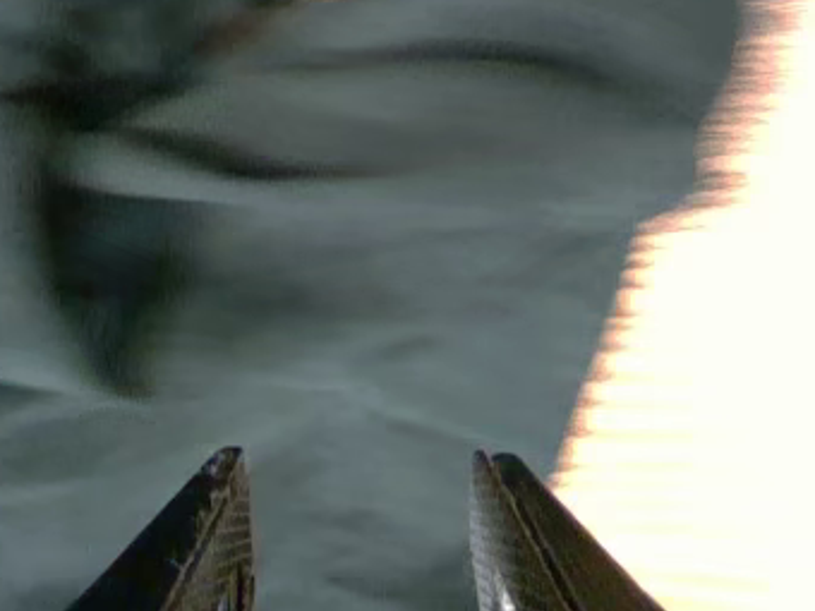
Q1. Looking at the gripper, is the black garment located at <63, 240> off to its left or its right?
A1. left

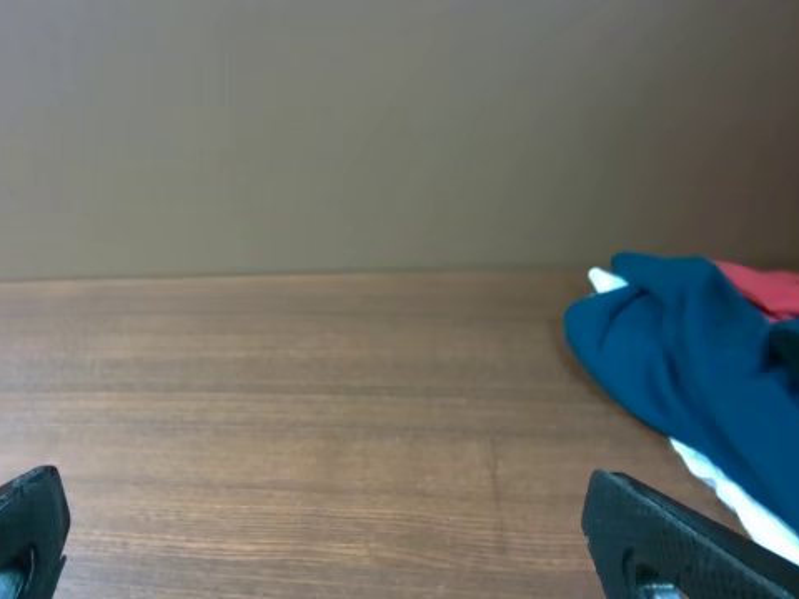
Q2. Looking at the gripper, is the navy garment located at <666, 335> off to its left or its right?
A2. right

